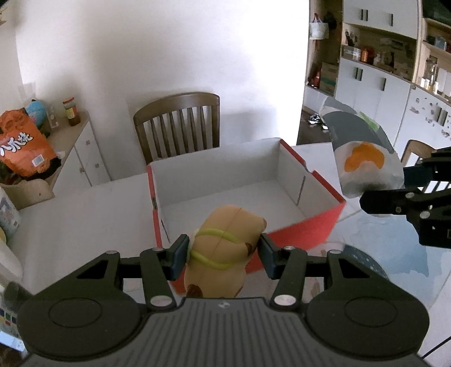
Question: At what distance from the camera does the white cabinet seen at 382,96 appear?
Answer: 157.7 centimeters

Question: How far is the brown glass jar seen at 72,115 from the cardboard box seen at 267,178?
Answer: 93.5 centimeters

